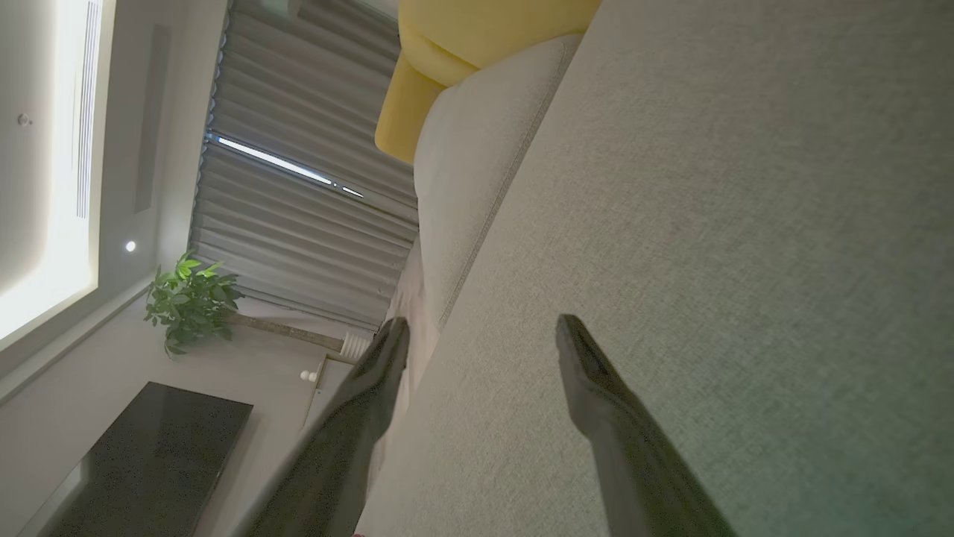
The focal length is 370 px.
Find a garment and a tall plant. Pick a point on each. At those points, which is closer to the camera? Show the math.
Garment: at (309, 504), depth ≈ 6.3 cm
Tall plant: at (190, 303), depth ≈ 289.3 cm
Compare the depths: 6.3 < 289.3
Answer: garment
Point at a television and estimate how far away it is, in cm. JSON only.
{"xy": [137, 487], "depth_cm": 197.8}
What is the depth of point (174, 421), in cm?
237.3
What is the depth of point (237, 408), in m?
2.66
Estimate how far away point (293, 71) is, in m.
3.06
